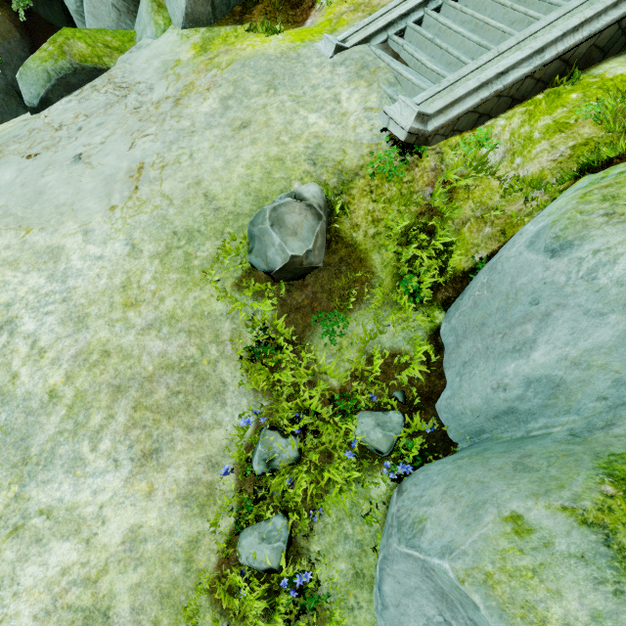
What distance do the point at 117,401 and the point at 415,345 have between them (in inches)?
165

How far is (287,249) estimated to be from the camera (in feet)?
12.5

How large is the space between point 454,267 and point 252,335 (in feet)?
10.5

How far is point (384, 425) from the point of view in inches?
166

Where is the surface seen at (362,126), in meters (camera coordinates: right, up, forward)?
(0.81, 3.06, 5.13)

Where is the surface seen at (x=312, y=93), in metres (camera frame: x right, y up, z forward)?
(-0.01, 3.78, 5.39)

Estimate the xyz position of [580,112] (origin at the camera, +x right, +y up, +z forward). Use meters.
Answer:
(3.89, 2.91, 4.55)

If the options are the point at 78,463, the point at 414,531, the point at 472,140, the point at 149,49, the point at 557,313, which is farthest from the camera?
the point at 149,49

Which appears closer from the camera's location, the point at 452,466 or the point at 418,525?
the point at 418,525

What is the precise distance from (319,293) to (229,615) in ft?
13.2

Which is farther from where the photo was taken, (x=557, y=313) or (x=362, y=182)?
(x=362, y=182)

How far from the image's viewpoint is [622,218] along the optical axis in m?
2.88

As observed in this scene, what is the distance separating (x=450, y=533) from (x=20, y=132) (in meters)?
9.62

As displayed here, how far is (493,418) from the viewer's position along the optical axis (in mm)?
3549

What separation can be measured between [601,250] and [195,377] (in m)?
4.77

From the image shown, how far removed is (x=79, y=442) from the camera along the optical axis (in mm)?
4016

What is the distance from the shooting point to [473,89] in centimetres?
459

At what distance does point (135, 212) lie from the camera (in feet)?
16.0

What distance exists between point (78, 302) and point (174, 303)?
136 centimetres

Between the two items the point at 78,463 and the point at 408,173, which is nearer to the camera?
the point at 78,463

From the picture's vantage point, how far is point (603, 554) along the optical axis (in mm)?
1896

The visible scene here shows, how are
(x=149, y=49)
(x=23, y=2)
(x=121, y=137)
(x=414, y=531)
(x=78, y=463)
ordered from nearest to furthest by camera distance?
(x=414, y=531) < (x=78, y=463) < (x=121, y=137) < (x=149, y=49) < (x=23, y=2)

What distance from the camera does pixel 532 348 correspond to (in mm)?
3145
